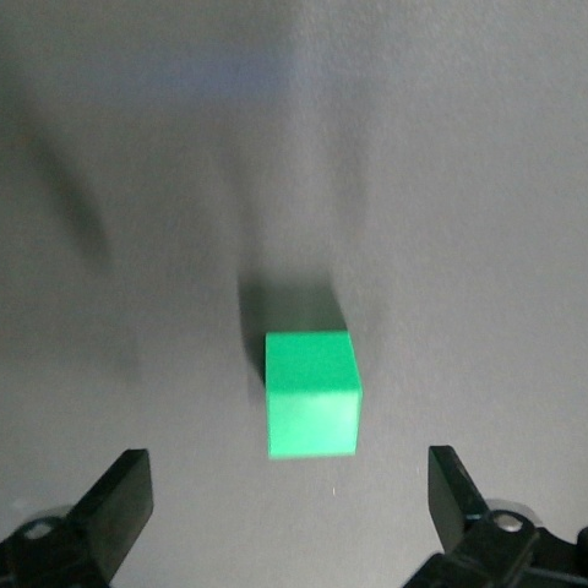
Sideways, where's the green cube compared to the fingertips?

It's 0.007 metres to the right.

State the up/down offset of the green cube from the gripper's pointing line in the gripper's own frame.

Around 0.031 metres up, I think.

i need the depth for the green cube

It's roughly 0.175 metres from the lens.

